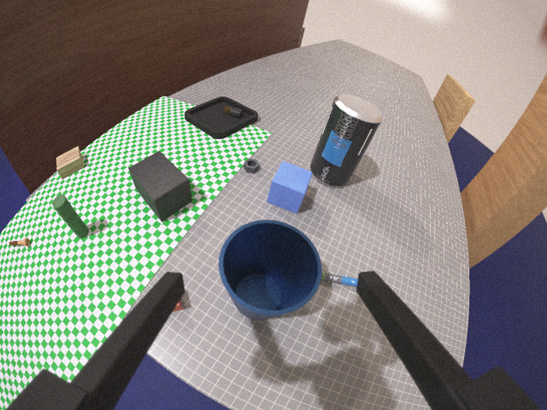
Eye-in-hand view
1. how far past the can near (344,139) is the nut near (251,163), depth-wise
Just about 6.2 cm.
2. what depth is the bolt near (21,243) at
17.1 cm, roughly.
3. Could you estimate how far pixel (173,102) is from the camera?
Approximately 41.2 cm.
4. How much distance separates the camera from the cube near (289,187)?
Around 26.2 cm.
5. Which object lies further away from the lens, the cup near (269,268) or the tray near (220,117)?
The tray, by depth.
